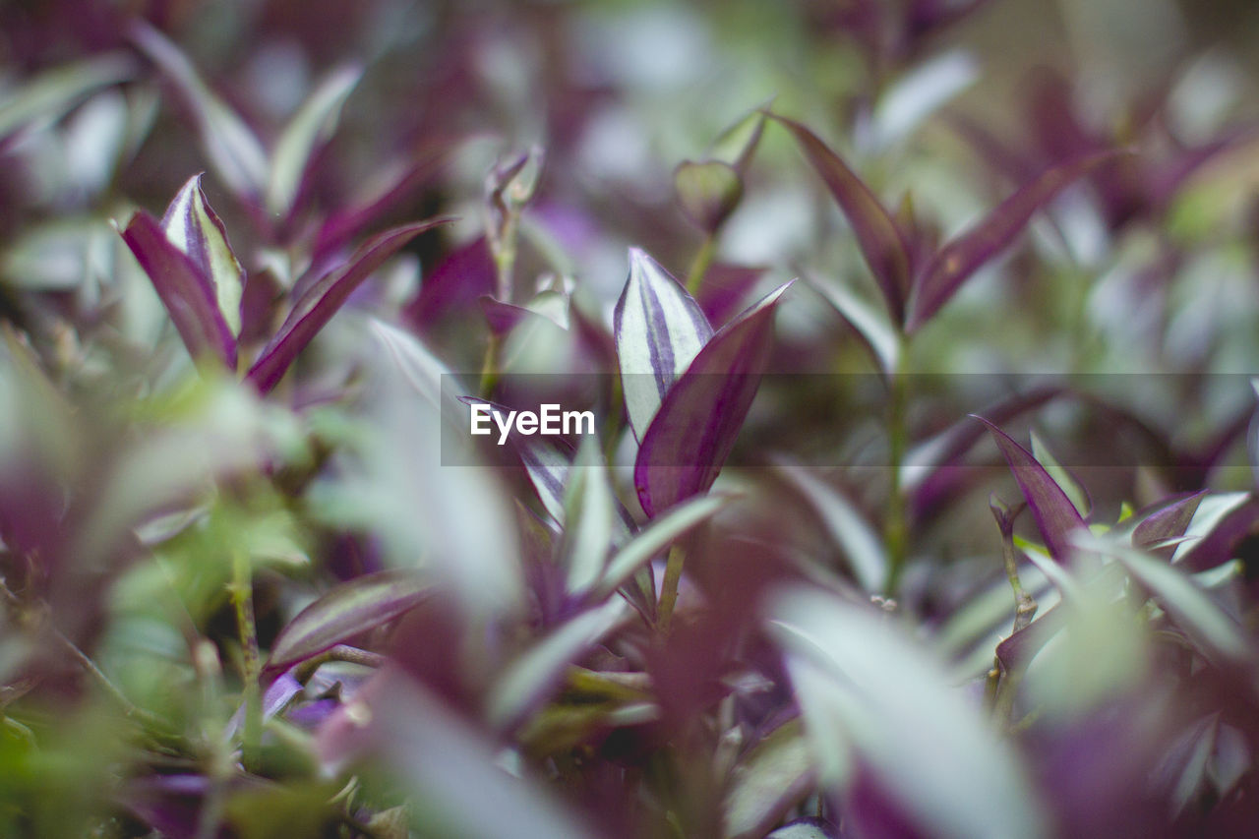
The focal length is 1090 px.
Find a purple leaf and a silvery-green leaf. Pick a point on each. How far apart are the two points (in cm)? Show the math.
Purple leaf: pixel (705, 409), depth ≈ 19.4 cm
Silvery-green leaf: pixel (653, 336), depth ≈ 20.6 cm
Difference across the image ≈ 1.6 cm
Depth difference = 20.6 − 19.4 = 1.2 cm
Straight-line distance = √(difference across the image² + depth difference²) = √(1.6² + 1.2²) = 2.0 cm
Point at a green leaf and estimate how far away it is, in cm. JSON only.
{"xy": [346, 614], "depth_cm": 18.6}
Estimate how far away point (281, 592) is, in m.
0.250
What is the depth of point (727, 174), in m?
0.250
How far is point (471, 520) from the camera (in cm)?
17.3
